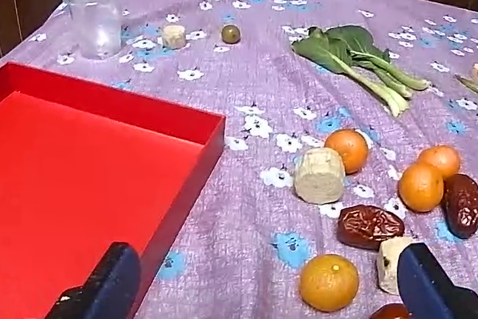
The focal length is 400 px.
- The orange located at x=327, y=278 less wide than 60 millimeters?
(1) No
(2) Yes
- (2) Yes
- Could you estimate how far the orange located at x=327, y=278 is from the camera?
(1) 208 millimeters
(2) 119 millimeters
- (1) 208 millimeters
